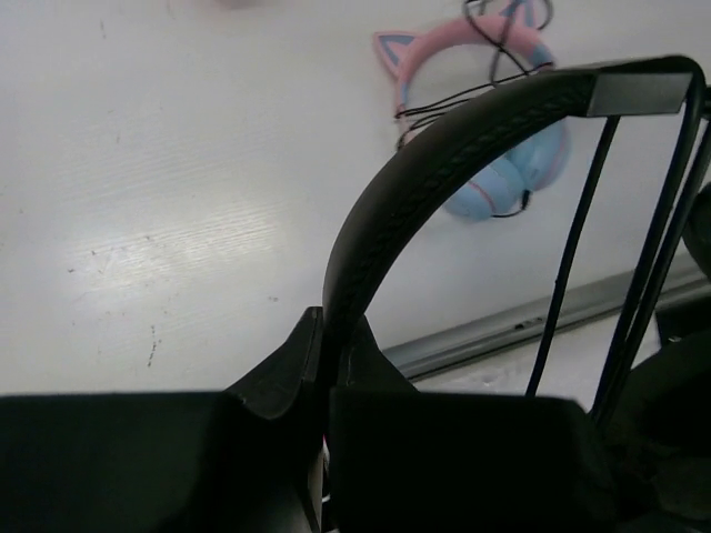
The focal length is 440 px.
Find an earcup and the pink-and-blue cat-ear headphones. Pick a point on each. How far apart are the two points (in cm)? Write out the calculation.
Earcup: at (492, 193), depth ≈ 39.9 cm
Pink-and-blue cat-ear headphones: at (529, 167), depth ≈ 40.6 cm
Offset in the image plane ≈ 4.5 cm
Depth offset = 40.6 - 39.9 = 0.7 cm
Straight-line distance = √(offset in the image plane² + depth offset²) = √(4.5² + 0.7²) = 4.6 cm
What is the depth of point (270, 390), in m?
0.081
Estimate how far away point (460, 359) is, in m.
0.472
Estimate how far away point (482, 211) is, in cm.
41.1
